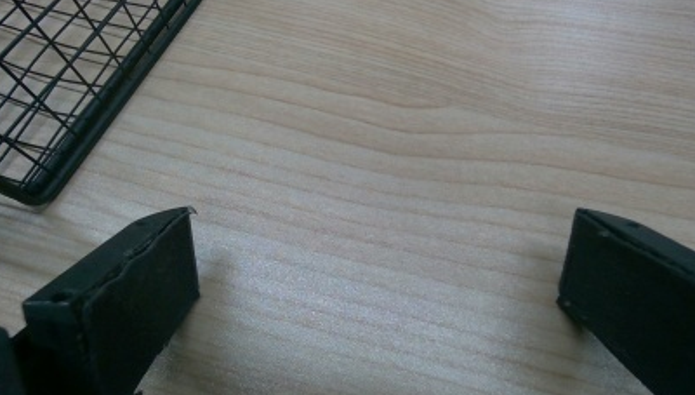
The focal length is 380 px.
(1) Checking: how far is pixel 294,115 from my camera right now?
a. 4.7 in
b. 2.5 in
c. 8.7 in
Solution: a
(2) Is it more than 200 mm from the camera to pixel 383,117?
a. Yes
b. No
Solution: b
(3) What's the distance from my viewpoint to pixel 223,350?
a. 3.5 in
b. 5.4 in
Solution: a
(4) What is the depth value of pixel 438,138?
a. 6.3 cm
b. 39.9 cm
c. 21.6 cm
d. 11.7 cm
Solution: d
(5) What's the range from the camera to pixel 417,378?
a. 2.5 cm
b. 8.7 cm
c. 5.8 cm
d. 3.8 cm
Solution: b
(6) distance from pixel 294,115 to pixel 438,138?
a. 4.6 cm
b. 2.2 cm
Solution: a
